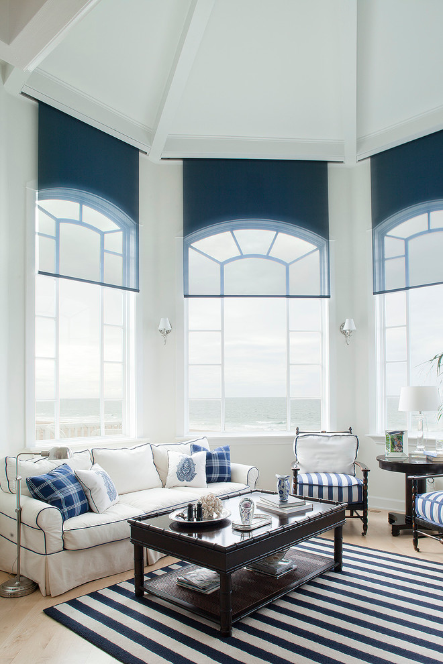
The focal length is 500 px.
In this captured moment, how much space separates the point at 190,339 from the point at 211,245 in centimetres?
114

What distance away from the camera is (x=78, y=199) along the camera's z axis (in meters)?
5.05

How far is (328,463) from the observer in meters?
5.14

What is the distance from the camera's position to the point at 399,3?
4582 mm

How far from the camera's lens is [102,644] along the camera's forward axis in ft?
8.79

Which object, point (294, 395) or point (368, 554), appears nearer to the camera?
point (368, 554)

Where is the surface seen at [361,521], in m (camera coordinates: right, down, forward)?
(1.42, 1.93, 5.07)

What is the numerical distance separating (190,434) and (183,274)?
187cm

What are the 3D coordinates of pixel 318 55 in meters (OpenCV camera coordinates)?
(1.00, -2.85, 5.13)

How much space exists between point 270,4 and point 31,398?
426 centimetres

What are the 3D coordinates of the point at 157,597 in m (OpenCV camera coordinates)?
(-0.42, 1.74, 3.25)

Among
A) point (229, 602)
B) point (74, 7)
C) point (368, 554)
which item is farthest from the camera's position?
point (368, 554)

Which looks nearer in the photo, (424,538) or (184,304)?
(424,538)

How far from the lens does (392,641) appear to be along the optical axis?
268 centimetres

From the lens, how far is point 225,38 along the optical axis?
195 inches

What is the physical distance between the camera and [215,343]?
5.92 meters

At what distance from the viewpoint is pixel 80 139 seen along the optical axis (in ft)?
16.7

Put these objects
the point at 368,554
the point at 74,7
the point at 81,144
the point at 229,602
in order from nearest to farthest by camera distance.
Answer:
the point at 74,7, the point at 229,602, the point at 368,554, the point at 81,144

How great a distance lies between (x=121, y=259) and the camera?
550 centimetres

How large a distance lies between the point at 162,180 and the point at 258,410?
9.71m

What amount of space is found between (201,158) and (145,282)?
1.62m

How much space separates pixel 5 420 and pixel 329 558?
9.49 ft

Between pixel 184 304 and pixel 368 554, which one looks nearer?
pixel 368 554
